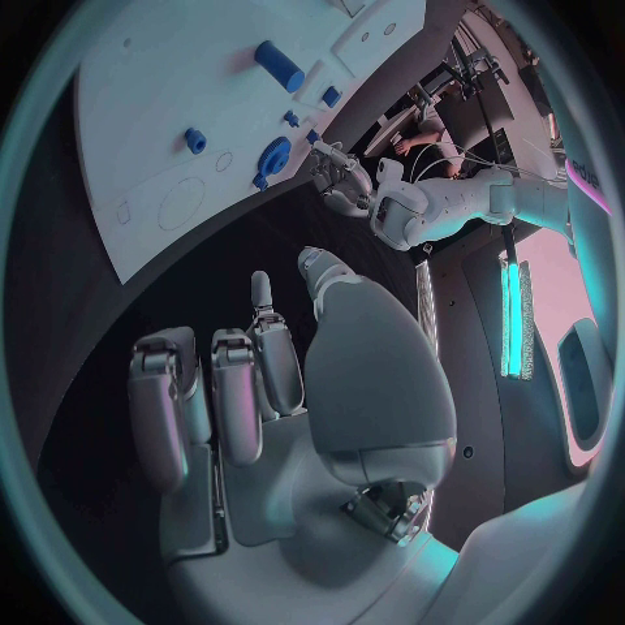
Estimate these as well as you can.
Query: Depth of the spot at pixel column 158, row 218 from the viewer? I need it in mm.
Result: Approximately 136 mm.
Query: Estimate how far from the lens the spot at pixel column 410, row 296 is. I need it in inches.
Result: Somewhere near 86.8 in.
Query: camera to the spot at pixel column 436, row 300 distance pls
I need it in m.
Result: Close to 2.090 m.
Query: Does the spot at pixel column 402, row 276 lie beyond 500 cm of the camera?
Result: no
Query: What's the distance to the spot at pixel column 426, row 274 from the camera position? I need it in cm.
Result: About 252.8 cm.
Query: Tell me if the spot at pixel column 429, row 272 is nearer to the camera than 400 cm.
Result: yes
